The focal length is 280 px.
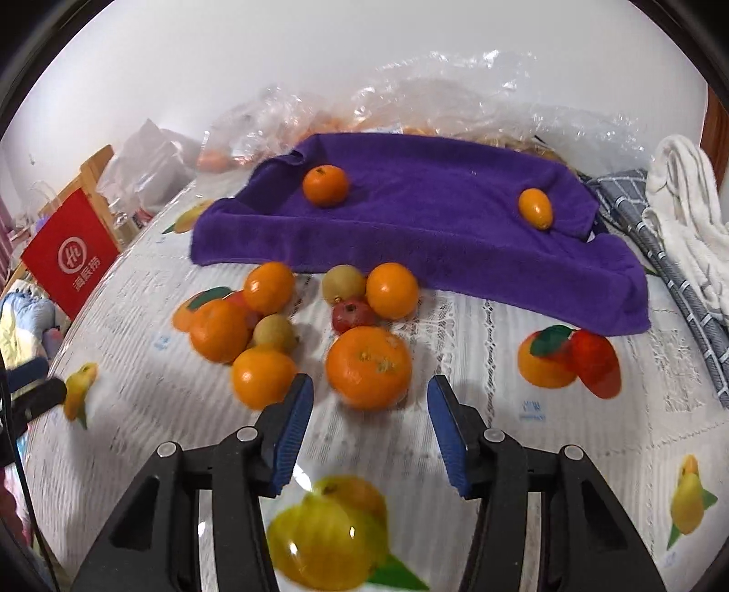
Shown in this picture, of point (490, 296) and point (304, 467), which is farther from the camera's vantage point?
point (490, 296)

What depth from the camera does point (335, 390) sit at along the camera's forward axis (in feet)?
0.411

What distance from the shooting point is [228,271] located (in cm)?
20.8

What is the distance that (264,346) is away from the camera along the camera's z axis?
13.3 centimetres

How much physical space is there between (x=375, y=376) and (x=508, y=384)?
7.6cm

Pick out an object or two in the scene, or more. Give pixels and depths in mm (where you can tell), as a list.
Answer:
- rumpled purple towel (433,227)
- small dark red fruit (352,316): 149 mm
- smaller orange (264,378): 122 mm

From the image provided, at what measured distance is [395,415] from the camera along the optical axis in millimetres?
133

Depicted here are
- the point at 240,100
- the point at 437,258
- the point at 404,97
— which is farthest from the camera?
the point at 240,100

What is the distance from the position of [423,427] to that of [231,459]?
0.093 meters

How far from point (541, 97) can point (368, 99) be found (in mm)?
237

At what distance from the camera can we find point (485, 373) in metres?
0.142

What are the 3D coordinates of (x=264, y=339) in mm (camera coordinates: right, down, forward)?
(-58, 16, 145)

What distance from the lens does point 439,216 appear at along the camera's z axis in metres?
0.226

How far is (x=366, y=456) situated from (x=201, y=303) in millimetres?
163

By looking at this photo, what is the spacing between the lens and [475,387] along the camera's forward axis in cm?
13.8

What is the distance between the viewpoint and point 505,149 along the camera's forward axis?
0.262 meters

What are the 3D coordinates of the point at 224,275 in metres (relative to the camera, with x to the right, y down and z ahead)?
(-0.118, -0.028, 0.205)

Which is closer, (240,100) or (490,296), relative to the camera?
(490,296)
